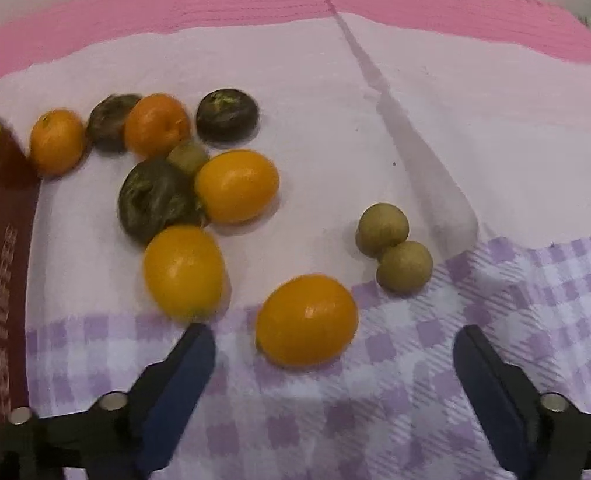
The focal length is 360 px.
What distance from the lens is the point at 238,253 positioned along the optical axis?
171 millimetres

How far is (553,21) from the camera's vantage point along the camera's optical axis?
361 mm

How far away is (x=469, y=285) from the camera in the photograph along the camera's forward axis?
0.535 feet

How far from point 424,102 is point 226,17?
193 mm

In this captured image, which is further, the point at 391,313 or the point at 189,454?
the point at 391,313

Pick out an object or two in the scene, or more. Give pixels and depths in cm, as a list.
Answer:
- dark wrinkled fruit [156,199]: 15.8 cm
- small brown fruit [188,155]: 17.1 cm
- tablecloth [535,115]: 25.1 cm

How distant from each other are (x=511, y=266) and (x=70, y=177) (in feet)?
0.822

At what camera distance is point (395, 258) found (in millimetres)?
159

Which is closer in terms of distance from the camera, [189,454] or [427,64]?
[189,454]

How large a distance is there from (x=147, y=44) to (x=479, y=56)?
308 mm

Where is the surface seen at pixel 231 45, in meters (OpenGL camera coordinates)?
(-0.054, 0.153, -0.253)

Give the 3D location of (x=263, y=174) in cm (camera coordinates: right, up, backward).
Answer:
(-1.5, 3.0, -16.5)

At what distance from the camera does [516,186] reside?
8.13 inches

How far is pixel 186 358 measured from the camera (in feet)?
0.309

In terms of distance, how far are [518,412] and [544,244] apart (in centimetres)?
16.7

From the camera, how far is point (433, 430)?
136 millimetres

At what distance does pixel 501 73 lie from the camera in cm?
27.7

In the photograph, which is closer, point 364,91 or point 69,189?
point 69,189
